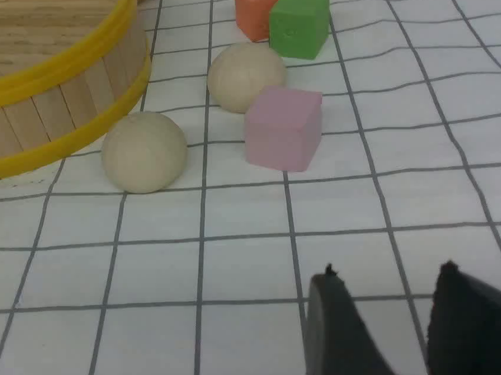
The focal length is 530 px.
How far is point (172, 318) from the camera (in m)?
0.266
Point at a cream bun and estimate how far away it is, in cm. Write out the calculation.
Pixel: (143, 151)
Edges: (101, 158), (187, 146)
Size in pixels = sqrt((187 - 101)^2 + (158 - 146)^2) = 87 px
Actual size: about 5.3 cm
Distance from the camera = focal length * actual size / size in pixels = 530 * 5.3 / 87 = 32.3 cm
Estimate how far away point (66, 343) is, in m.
0.267
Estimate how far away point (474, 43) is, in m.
0.379
